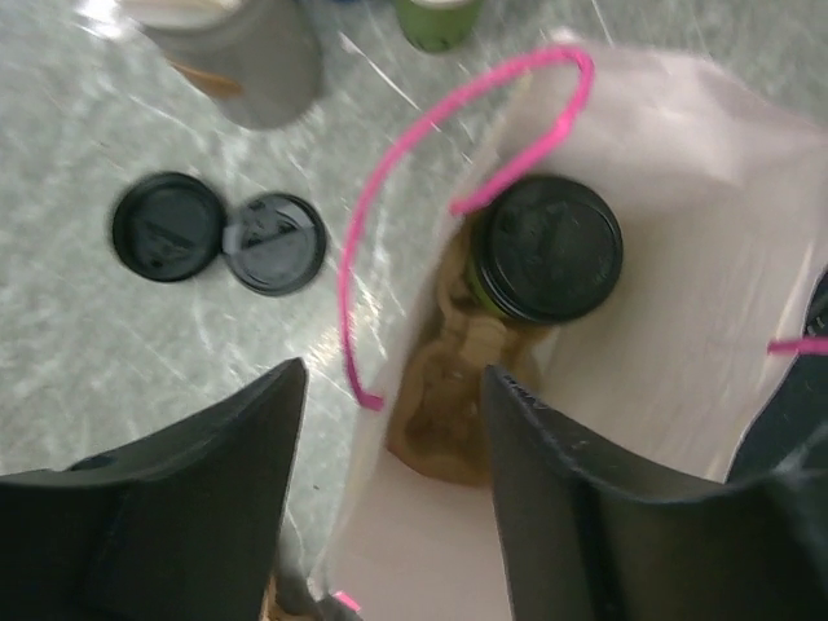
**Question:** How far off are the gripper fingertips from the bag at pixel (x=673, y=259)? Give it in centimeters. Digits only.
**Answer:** 19.3

